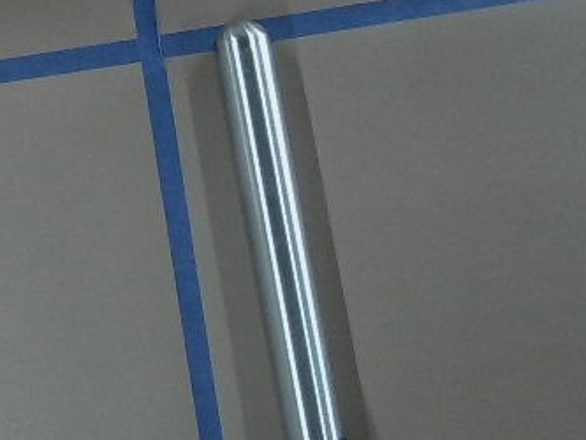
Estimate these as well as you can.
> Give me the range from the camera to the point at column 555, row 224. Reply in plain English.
Looks like 0.367 m.
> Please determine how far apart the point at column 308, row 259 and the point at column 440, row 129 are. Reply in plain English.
Around 0.080 m.
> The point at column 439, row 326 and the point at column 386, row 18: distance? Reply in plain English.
Approximately 0.134 m.
